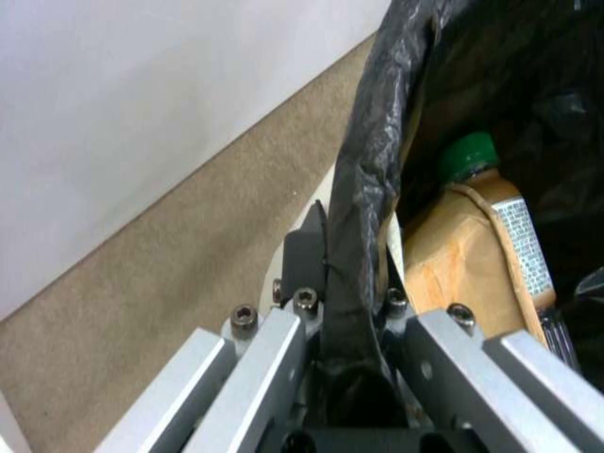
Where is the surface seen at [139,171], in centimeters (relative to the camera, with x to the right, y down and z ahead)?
(-20.6, -5.2, 38.8)

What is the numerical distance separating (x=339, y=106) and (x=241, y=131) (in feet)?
0.770

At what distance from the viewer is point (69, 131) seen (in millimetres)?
271

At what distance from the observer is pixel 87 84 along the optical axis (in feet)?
0.835

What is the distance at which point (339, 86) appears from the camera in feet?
2.258

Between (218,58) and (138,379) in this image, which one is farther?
(138,379)

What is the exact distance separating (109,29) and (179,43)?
0.238 feet

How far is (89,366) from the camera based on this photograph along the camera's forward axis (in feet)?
1.276

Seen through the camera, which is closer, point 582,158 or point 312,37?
point 582,158

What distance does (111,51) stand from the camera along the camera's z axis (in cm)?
25.3

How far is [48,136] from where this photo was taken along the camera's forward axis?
0.258 m

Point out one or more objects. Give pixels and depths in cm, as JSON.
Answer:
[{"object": "green bottle cap", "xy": [469, 155], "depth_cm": 20.3}]

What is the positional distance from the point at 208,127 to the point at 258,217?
141mm

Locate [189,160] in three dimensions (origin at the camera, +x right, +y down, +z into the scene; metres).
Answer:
(-0.172, -0.076, 0.470)

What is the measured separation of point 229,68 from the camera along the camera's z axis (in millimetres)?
391

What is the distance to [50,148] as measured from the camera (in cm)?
26.6

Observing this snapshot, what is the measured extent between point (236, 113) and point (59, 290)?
30.8 cm

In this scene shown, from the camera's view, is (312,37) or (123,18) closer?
(123,18)
